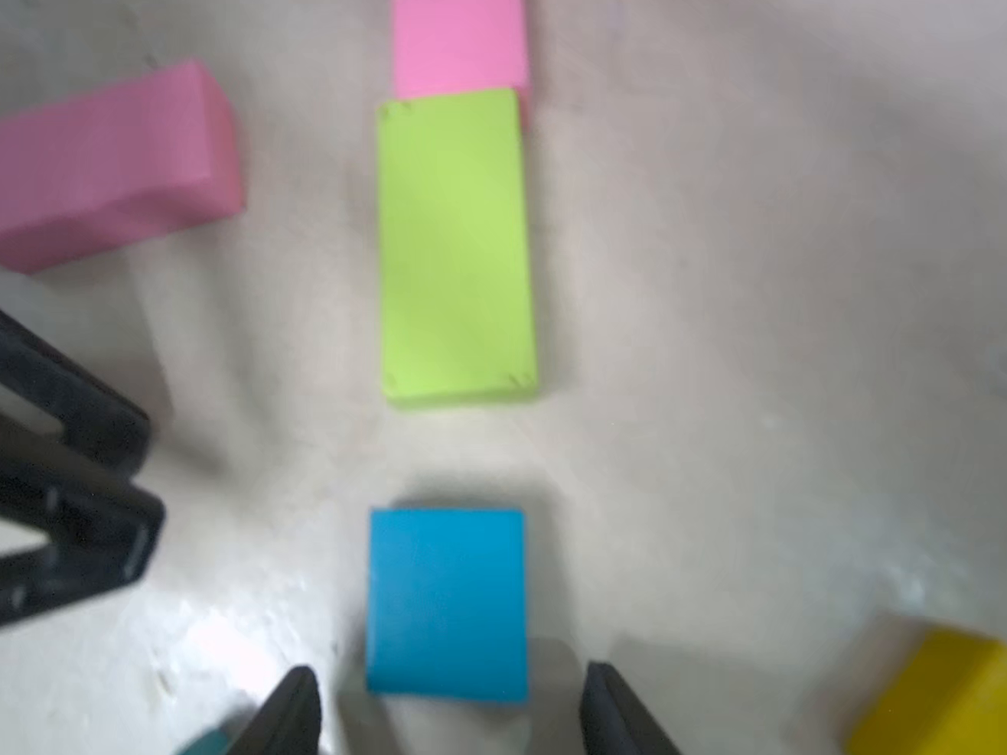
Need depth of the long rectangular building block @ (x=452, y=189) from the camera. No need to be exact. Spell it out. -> eleven centimetres
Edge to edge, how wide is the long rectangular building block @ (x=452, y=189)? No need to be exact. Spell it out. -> three centimetres
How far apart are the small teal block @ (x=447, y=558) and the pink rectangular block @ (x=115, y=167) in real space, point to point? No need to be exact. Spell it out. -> eleven centimetres
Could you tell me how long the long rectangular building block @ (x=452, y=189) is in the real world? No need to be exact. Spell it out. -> six centimetres
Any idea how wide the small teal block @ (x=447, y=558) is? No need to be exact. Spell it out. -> three centimetres
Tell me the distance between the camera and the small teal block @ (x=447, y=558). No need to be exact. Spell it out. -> nine centimetres
